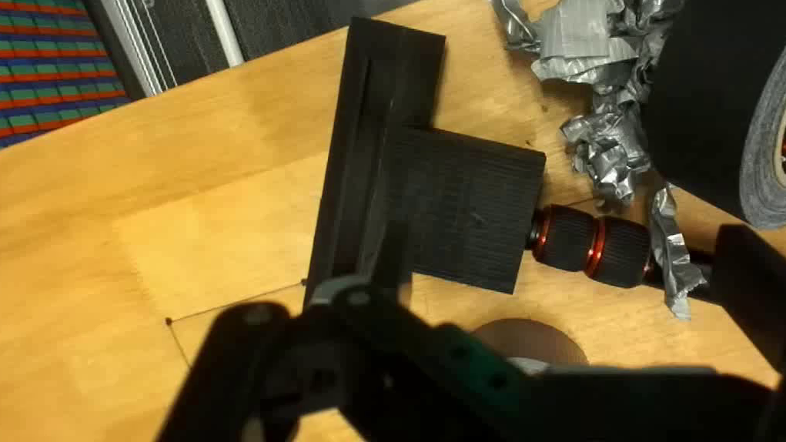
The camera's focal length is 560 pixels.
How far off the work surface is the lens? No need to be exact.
The camera is at 14 inches.
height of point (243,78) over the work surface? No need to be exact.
Its height is 0 inches.
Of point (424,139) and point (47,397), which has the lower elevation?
Point (47,397) is lower.
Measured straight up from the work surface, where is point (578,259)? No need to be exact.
It's 2 inches up.
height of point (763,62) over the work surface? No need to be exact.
It's 5 inches up.
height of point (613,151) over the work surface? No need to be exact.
Its height is 2 inches.
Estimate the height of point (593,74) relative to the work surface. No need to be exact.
It's 3 inches up.
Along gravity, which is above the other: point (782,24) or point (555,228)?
It's point (782,24).
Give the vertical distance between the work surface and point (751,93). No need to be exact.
Its height is 5 inches.
